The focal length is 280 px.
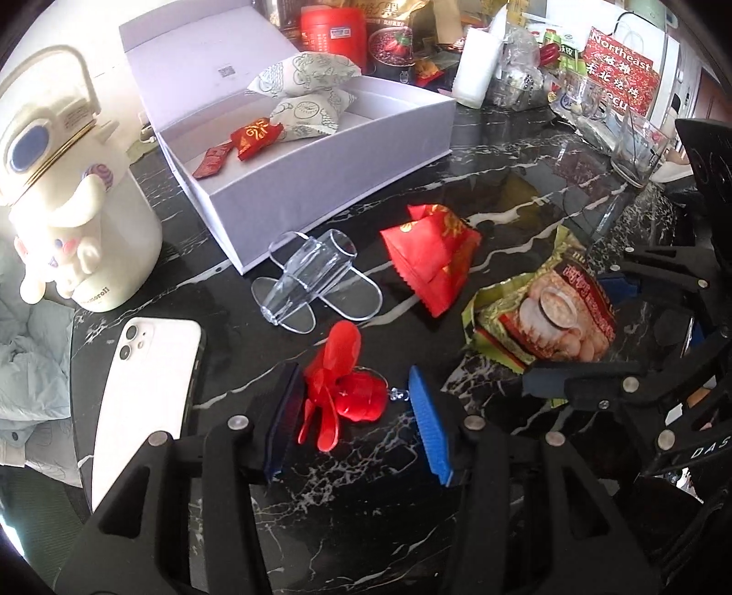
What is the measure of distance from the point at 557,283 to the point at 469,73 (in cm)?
39.3

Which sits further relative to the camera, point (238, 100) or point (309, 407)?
point (238, 100)

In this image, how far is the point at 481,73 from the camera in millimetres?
289

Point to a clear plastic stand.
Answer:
(316, 279)

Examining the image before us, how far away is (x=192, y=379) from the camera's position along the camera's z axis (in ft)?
0.41

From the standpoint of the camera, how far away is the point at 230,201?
0.429ft

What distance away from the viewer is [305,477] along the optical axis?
104mm

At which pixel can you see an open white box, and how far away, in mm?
(320, 179), 165 mm

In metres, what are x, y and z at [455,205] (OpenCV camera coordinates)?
(0.075, -0.067, 0.199)

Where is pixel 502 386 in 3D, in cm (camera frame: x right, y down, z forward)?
(7.3, 4.7, 12.3)

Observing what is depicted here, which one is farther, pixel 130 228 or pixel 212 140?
pixel 212 140

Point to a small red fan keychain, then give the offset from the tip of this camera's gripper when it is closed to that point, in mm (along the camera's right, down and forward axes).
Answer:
(341,394), offset (-6, 5, -25)

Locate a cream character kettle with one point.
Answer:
(69, 192)

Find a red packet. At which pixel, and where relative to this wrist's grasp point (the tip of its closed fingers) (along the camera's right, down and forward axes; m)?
(430, 256), offset (0.037, -0.053, 0.006)

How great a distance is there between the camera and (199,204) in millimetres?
169

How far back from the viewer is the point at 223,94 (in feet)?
0.80

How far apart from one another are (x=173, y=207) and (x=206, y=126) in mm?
120

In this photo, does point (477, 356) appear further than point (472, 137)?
No

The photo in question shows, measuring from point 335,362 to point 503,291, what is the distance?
0.07m

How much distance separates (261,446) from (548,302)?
11.0cm

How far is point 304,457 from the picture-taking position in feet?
0.36

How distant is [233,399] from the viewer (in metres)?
0.12

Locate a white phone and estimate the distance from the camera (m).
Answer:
(147,394), 0.116 m
